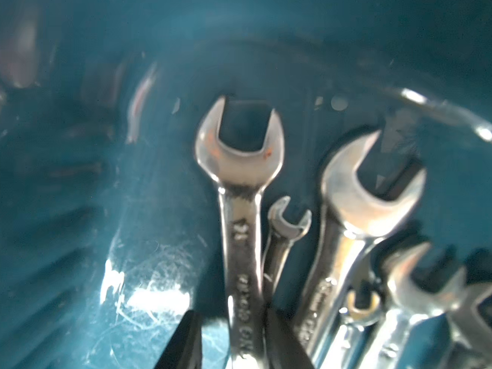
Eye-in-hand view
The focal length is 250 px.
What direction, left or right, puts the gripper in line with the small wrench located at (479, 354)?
right
